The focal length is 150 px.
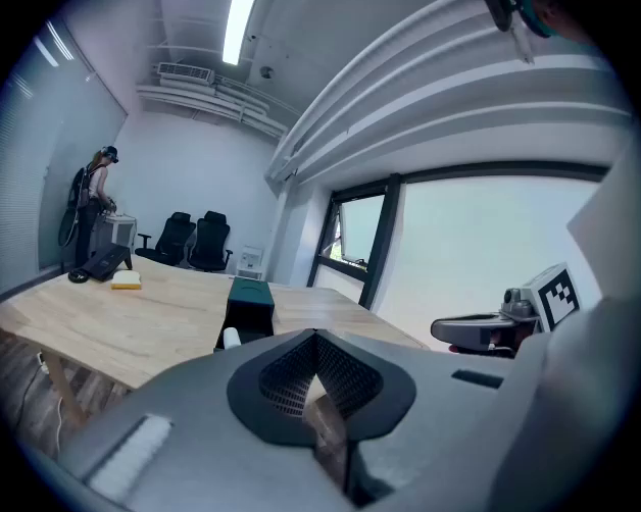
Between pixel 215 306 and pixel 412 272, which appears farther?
pixel 412 272

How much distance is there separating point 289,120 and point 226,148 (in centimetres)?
120.9

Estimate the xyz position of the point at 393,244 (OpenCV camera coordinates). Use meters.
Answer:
(0.601, -0.097, 1.201)

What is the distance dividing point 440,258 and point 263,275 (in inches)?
89.32

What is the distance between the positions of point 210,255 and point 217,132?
2119mm

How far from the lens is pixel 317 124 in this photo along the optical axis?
5.817ft

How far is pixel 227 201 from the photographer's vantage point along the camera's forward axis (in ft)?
7.356

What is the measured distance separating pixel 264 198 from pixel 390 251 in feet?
7.565

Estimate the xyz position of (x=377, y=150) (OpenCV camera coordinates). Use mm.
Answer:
(448, -833, 1039)

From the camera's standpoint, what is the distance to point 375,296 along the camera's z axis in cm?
122.2

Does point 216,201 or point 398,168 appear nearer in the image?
point 398,168

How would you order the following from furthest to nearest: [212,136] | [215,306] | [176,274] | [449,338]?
[212,136], [176,274], [215,306], [449,338]

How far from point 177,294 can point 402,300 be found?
130.7 centimetres

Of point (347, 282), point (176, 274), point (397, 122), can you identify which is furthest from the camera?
point (347, 282)

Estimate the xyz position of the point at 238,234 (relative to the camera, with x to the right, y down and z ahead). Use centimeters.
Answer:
(-140.7, -37.9, 243.8)

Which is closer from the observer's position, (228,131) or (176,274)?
(176,274)

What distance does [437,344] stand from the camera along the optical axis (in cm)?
75.6

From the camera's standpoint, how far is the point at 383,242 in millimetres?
1167

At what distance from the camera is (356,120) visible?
0.904m

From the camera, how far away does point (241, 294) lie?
0.480 m

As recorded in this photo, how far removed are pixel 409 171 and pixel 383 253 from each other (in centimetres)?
71.9

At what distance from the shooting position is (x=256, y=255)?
100.87 inches

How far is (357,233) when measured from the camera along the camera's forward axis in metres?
1.809
